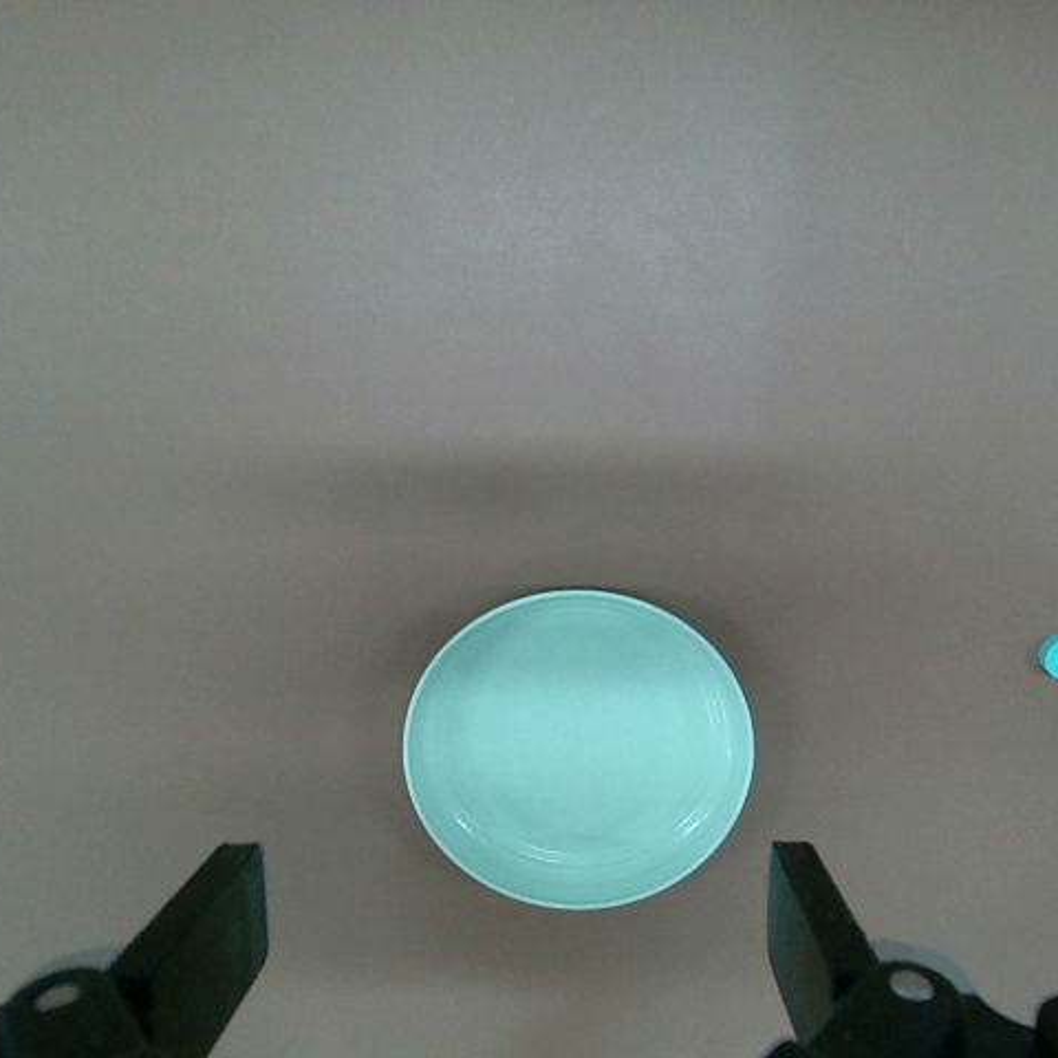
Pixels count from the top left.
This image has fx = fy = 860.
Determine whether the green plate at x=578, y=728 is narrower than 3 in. Nope.
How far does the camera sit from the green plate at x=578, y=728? Approximately 0.503 m.
